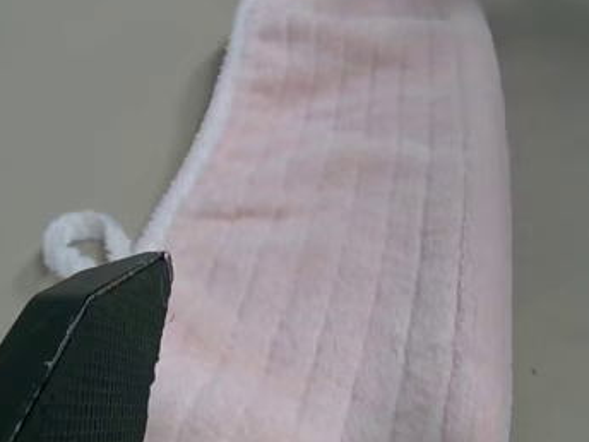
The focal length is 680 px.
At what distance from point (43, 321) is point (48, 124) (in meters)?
0.243

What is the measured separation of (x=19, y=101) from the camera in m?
0.318

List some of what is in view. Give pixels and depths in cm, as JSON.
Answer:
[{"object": "towel", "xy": [360, 314], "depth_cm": 17.8}]

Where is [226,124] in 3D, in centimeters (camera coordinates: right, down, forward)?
(-2.6, -3.8, 26.4)

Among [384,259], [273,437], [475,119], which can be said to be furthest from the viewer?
[475,119]

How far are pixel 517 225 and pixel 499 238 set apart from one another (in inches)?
0.62

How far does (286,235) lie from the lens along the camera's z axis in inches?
8.14

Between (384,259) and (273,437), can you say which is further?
(384,259)

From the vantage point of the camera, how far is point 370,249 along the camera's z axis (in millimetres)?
198

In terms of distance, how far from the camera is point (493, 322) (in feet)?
0.574

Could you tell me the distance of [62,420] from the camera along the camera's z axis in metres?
0.069

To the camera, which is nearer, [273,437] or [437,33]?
[273,437]

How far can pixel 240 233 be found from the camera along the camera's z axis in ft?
0.688

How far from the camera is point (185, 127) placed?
0.284m

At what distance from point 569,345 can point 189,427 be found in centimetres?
9.9

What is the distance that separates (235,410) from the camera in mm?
160

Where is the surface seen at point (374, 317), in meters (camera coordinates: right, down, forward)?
(0.021, 0.026, 0.177)

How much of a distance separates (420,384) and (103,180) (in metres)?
0.152
